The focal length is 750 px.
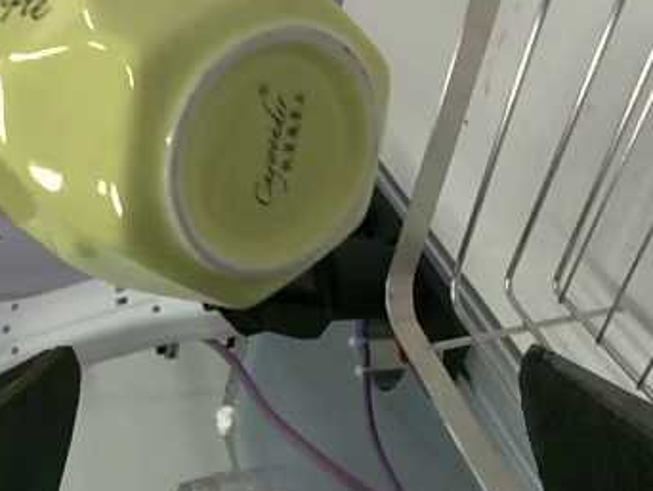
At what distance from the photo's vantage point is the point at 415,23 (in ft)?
1.86

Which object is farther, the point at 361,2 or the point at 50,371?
the point at 361,2

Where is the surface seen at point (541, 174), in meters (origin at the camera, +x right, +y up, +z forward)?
(0.122, 0.040, 0.431)

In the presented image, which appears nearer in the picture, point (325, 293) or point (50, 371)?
point (50, 371)

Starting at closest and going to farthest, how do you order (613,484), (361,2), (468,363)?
1. (613,484)
2. (468,363)
3. (361,2)

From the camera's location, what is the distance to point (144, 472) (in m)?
2.70

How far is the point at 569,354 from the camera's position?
0.41 m

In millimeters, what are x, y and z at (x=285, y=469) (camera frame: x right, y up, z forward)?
(-49, -260, 875)

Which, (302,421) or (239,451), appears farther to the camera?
(239,451)

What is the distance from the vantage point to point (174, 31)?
0.361 feet

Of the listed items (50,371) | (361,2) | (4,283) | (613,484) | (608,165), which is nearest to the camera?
(613,484)

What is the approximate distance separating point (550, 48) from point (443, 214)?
149mm

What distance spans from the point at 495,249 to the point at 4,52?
38.9cm

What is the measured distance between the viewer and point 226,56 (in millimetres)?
113

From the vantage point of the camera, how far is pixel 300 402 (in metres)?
0.82

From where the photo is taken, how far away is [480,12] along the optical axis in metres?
0.29

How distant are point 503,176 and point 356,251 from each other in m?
0.13

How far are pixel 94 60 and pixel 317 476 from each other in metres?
0.71

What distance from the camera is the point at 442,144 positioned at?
0.32 metres

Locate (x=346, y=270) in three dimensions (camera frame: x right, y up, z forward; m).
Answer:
(0.014, -0.017, 0.535)

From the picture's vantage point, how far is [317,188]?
13.5cm
